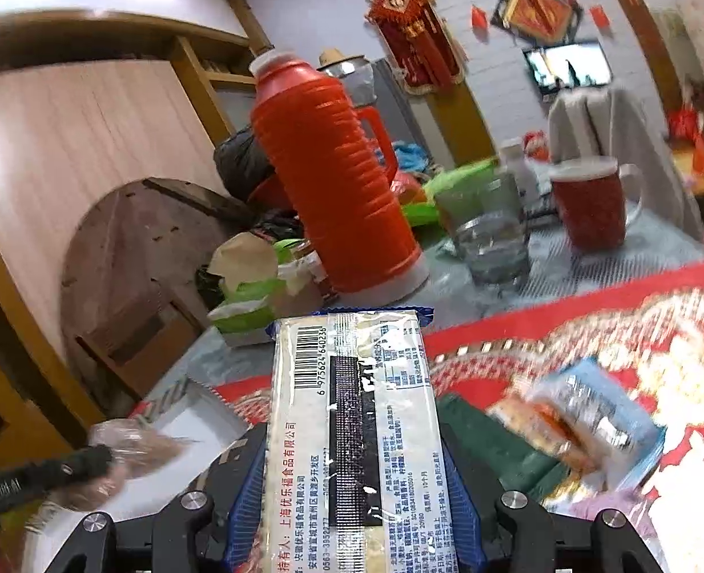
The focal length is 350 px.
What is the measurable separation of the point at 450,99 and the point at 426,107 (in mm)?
207

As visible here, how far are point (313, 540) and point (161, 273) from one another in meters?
1.360

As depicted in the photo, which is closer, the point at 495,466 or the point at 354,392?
the point at 354,392

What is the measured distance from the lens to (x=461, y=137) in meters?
2.568

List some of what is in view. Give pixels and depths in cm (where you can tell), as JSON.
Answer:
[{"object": "printed label", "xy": [352, 450], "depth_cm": 9.3}, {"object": "light-blue wrapped snack", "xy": [583, 422], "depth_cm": 13.7}, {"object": "red mug", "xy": [590, 199], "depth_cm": 29.2}, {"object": "dark green packet", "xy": [492, 438], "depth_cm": 14.8}, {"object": "glass", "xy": [492, 239]}, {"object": "tall orange thermos", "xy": [344, 176], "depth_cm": 38.9}]

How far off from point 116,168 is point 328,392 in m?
1.574

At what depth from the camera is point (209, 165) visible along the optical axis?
5.829 ft

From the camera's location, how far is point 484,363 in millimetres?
249

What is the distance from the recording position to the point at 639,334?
0.190 metres

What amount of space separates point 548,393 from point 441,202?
234 mm

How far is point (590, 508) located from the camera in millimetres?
95

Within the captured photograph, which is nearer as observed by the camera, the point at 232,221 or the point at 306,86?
the point at 306,86

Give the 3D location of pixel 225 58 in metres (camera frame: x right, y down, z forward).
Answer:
(-0.982, -1.895, 2.285)

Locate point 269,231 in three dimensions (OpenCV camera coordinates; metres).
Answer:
(-0.308, -0.212, 1.302)

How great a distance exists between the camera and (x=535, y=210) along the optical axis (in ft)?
1.504

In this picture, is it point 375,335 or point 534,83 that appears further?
point 534,83

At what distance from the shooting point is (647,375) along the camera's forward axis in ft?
0.517

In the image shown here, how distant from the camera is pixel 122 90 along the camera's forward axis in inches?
51.01
